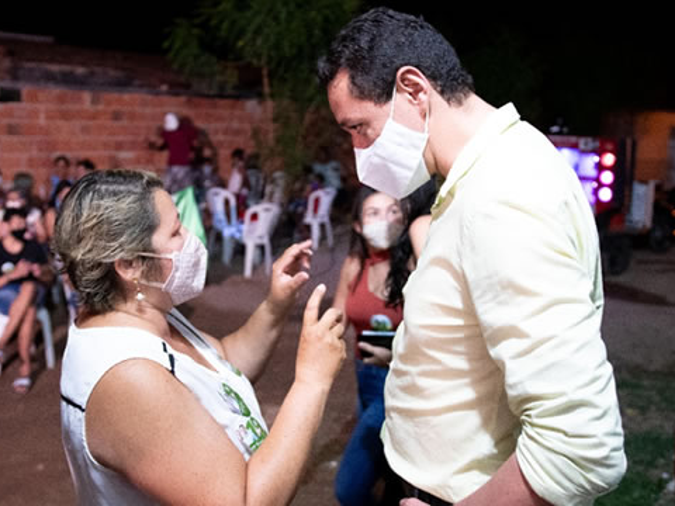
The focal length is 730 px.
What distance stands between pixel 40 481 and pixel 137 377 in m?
2.98

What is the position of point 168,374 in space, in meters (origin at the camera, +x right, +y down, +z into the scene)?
(-0.36, 0.26, 1.55)

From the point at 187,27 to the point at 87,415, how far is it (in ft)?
36.4

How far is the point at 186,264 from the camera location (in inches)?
72.3

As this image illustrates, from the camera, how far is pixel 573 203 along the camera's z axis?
54.0 inches

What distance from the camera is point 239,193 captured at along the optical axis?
36.4ft

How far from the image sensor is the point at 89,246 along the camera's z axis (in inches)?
66.4

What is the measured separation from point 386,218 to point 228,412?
1808 millimetres

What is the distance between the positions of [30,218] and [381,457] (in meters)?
4.95

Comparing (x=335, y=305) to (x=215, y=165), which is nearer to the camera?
(x=335, y=305)

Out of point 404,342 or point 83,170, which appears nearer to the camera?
point 404,342

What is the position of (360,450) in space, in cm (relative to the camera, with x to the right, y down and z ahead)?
(9, 74, 271)

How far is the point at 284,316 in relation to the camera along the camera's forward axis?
230cm

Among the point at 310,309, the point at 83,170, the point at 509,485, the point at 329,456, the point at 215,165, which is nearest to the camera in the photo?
the point at 509,485

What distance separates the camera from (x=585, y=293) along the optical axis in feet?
4.17

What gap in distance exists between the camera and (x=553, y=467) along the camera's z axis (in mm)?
1251

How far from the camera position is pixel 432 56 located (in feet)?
5.02

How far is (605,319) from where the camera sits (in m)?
7.89

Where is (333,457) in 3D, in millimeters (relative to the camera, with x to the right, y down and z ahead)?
(-22, 1215, 4317)

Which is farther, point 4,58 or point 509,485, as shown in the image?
point 4,58

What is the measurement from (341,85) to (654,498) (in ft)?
10.5

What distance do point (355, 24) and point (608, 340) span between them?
6.19 meters

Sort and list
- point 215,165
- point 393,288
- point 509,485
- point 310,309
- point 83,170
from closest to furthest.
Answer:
point 509,485 → point 310,309 → point 393,288 → point 83,170 → point 215,165
